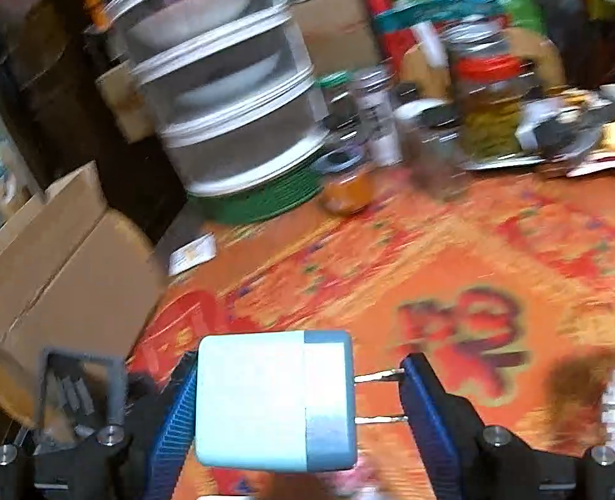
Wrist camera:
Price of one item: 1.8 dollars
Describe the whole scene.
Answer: A gripper holds an object in front of a table with a patterned orange and red covering. A stacked container with clear sides stands at the back, beside several jars and bottles. There is cardboard on the left, and the picture is somewhat blurry.
Which one is less deep in the scene, point column 320, row 37 or the pale blue square plug @ column 274, row 401?
Answer: The closer one is the pale blue square plug @ column 274, row 401.
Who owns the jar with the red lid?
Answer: Can't tell from the photo.
Tell me how far into the scene point column 552, row 394 sits, measured from the camera. (in cm) Roughly is fine.
Answer: Approximately 24 centimeters.
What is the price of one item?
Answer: One item costs 1.8 dollars.
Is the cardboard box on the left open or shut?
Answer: It looks open.
Given point column 440, row 311 and point column 481, row 65, return the one closer to the camera.
Answer: It's point column 440, row 311.
